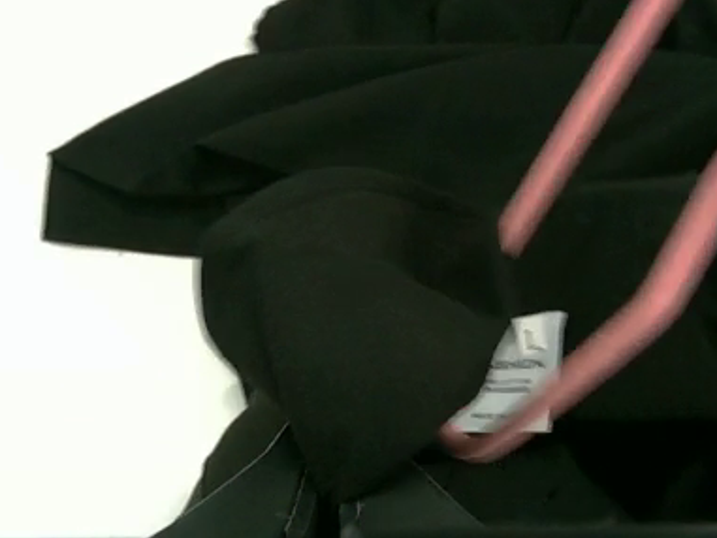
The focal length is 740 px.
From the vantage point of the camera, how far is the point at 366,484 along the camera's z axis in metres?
0.09

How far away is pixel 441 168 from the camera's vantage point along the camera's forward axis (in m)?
0.38

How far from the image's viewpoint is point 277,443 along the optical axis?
4.30 inches

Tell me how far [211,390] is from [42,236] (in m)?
0.14

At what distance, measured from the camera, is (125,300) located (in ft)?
1.38

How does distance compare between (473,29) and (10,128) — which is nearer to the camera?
(473,29)

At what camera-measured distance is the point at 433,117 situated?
1.232 ft

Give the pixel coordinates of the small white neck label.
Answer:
(522,373)

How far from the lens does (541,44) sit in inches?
15.25

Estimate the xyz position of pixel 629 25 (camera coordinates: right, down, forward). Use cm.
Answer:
(13.6, -12.2, 37.7)

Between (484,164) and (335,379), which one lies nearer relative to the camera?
(335,379)

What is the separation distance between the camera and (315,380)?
0.345 ft

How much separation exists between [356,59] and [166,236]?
0.14 meters

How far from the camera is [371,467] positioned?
3.71 inches

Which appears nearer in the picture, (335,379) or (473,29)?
(335,379)

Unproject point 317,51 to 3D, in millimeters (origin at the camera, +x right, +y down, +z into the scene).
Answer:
(-22, -114, 399)

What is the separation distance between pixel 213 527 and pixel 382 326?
0.137 ft

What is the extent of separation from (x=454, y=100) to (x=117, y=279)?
0.697ft
